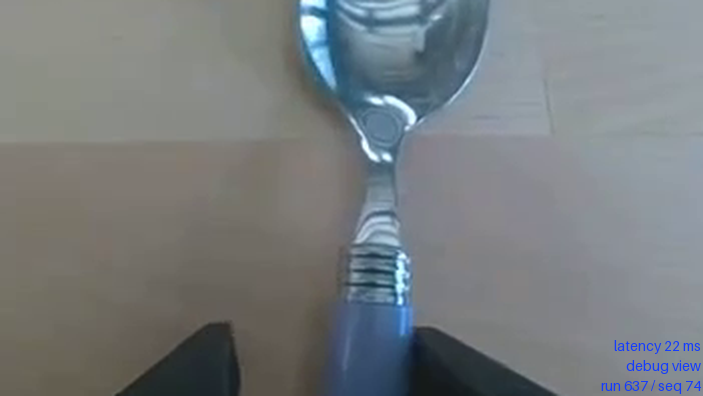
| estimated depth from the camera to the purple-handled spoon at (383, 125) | 11.1 centimetres |
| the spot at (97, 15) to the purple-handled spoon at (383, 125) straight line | 5.4 centimetres |
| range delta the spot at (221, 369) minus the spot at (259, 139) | -2.9 centimetres |
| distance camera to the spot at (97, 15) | 11.2 centimetres |
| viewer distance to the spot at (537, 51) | 12.9 centimetres |
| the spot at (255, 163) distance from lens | 11.2 centimetres |
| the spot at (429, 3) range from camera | 11.4 centimetres |
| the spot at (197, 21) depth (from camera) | 11.6 centimetres |
